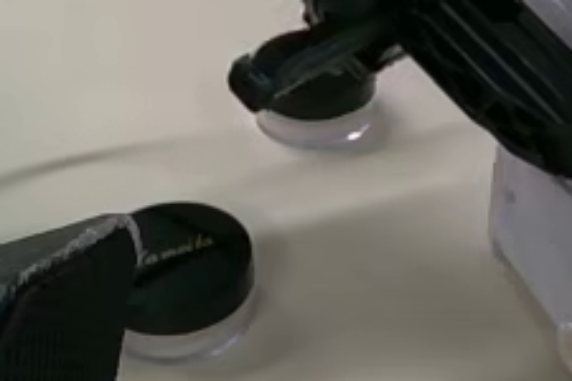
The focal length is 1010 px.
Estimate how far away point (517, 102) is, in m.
0.26
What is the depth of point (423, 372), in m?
0.32
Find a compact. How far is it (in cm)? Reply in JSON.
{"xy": [191, 308], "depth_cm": 30.4}
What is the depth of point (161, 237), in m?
0.32
